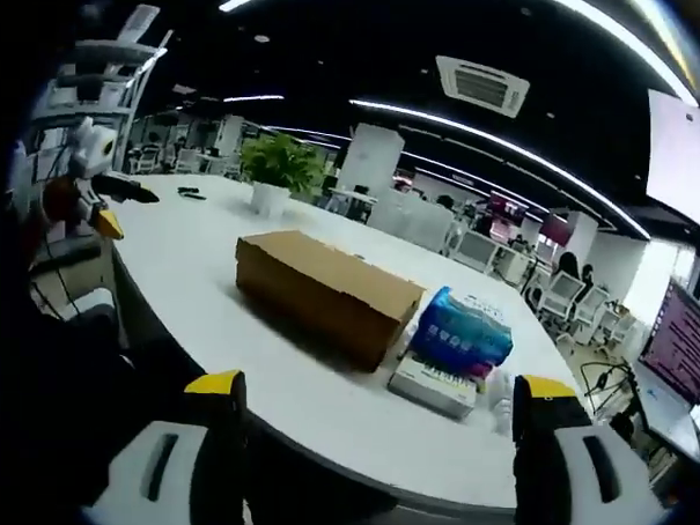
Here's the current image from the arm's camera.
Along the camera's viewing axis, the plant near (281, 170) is 33.8 inches out.
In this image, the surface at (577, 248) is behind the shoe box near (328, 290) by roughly 134.1 inches.
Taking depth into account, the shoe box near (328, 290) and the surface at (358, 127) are 241.2 inches apart.
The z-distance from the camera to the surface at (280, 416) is 8.2 inches.
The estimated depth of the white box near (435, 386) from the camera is 10.6 inches.
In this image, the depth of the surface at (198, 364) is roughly 9.0 inches.
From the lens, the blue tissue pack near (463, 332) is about 11.8 inches away.
